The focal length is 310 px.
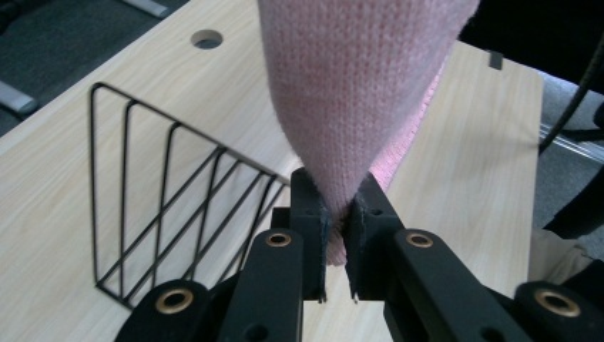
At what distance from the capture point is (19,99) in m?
1.232

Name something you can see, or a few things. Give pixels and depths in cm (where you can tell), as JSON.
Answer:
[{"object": "knit", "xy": [356, 86], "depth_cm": 6.6}, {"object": "rack", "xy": [163, 207]}]

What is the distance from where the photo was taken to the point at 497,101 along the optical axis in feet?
1.575

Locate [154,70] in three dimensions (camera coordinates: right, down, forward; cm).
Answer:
(-21.1, -14.4, 43.9)

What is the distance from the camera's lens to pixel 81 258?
0.984 feet

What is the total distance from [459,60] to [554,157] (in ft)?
3.647

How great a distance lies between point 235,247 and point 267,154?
0.396ft

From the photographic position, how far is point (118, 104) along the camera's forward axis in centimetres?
40.0

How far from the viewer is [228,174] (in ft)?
1.187

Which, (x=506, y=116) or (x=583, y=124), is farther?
(x=583, y=124)

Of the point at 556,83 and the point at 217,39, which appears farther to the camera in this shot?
the point at 556,83

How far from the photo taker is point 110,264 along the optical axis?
11.81 inches

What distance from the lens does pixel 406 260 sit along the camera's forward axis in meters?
0.066

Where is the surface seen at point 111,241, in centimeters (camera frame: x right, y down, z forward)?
(-19.3, 7.1, 31.1)

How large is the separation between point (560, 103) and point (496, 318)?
6.111 feet

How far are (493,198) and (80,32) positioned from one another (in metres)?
1.827

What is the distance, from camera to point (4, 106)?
123.2 centimetres

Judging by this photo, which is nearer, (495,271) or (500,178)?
(495,271)
